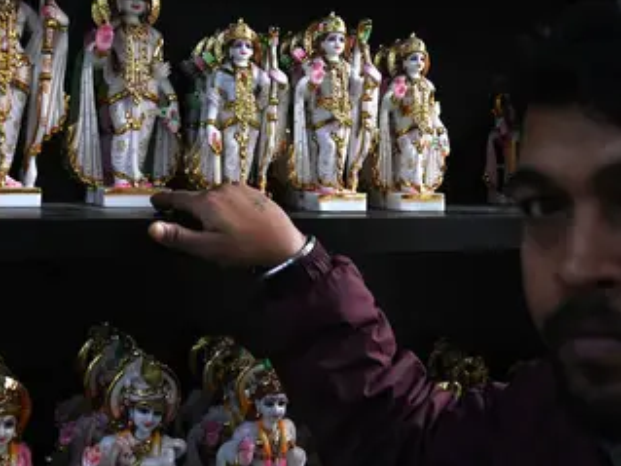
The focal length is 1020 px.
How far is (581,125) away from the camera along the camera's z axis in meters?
0.62

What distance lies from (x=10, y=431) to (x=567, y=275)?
2.74ft

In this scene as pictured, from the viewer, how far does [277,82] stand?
1.37 metres

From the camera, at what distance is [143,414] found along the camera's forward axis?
128 centimetres

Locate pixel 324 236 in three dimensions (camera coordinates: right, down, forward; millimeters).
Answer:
(16, 5, 1210)

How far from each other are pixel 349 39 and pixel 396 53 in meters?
0.09

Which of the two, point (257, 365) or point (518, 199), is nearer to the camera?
point (518, 199)

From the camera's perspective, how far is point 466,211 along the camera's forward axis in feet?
4.89

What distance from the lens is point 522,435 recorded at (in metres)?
0.82

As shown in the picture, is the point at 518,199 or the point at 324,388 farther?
the point at 324,388

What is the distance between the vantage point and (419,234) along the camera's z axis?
4.19ft

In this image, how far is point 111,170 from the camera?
1.33m

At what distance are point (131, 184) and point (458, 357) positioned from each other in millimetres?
613

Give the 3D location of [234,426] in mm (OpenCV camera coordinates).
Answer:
(-101, 258, 1373)

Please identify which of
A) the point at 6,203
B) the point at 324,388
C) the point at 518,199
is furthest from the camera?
the point at 6,203

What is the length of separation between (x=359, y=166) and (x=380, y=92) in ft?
0.46

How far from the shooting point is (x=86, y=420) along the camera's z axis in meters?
1.31

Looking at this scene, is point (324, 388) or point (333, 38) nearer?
point (324, 388)

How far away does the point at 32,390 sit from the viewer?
1.45 metres

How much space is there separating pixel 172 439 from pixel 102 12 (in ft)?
1.81

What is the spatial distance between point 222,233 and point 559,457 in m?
0.43

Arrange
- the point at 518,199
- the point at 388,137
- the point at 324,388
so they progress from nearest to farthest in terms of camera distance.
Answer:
the point at 518,199 < the point at 324,388 < the point at 388,137

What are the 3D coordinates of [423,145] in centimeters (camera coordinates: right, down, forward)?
(16, -13, 145)
